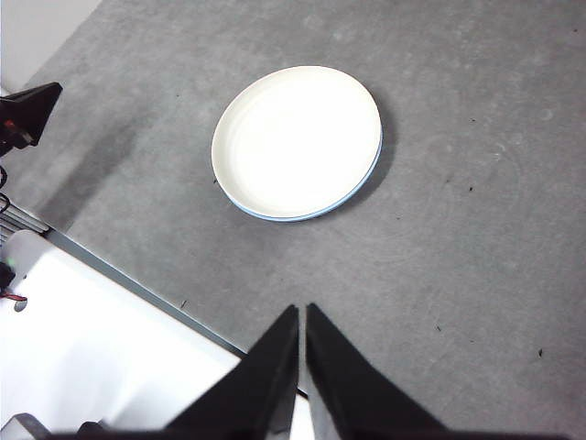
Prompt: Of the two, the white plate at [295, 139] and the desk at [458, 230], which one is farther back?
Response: That would be the white plate.

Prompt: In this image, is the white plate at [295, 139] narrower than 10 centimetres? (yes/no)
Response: No.

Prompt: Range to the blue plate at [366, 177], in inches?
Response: Close to 17 inches.

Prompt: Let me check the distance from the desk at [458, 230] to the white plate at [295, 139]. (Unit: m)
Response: Around 0.22 metres, point to point.

